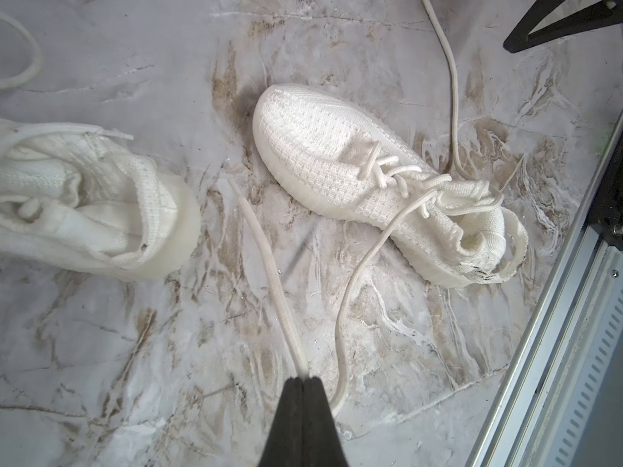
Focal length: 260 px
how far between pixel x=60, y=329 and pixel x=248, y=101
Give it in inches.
8.3 inches

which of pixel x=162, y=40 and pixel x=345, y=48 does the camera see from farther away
pixel x=345, y=48

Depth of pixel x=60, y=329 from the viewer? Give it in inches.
6.9 inches

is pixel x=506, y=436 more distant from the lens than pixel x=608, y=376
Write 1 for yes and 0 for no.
0

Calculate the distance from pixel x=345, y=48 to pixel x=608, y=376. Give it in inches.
18.6 inches

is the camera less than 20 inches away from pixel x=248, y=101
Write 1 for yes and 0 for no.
1

